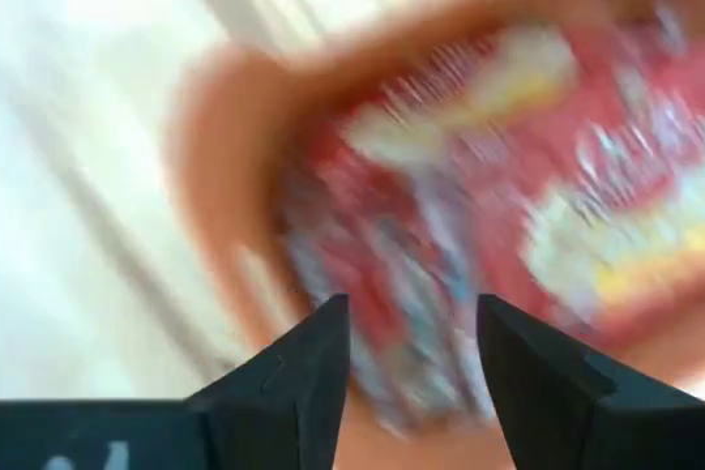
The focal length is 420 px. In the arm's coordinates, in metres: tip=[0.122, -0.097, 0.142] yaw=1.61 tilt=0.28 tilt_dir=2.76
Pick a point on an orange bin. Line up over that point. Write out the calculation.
Orange bin: at (260, 95)
Spot straight below the gripper: (379, 257)
Gap right in the image ≈ -0.062 m
Gap up in the image ≈ 0.085 m
Image right, in the arm's axes = (cos(yaw), sin(yaw)) = (cos(1.61), sin(1.61)) = (-0.039, 0.999)
Image up, in the arm's axes = (-sin(yaw), cos(yaw)) = (-0.999, -0.039)
Move = gap right × image right + gap up × image up = -0.062 × (-0.039, 0.999) + 0.085 × (-0.999, -0.039) = (-0.082, -0.065) m
Goal = tip + move = (0.122, -0.097) + (-0.082, -0.065) = (0.040, -0.162) m
Length of the move = √((-0.082)² + (-0.065)²) = 0.105 m
Lined up already (within 0.02 m)? 0.105 ≥ 0.02, so no
